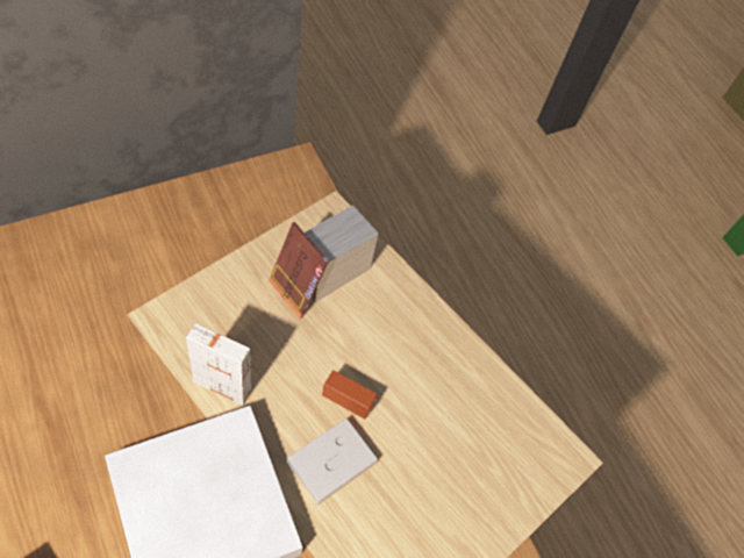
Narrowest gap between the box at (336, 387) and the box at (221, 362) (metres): 0.079 m
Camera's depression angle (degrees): 57 deg
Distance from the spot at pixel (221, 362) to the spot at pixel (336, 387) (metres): 0.135 m
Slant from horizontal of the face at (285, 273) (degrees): 73 deg
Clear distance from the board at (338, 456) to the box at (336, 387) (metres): 0.015 m
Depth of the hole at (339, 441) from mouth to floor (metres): 0.004 m
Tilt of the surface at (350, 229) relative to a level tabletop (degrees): 0 deg
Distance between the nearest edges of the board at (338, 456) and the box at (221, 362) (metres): 0.082 m
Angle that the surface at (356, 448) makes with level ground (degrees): 0 deg
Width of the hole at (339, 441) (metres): 0.010 m
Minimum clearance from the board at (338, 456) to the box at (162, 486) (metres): 0.020 m
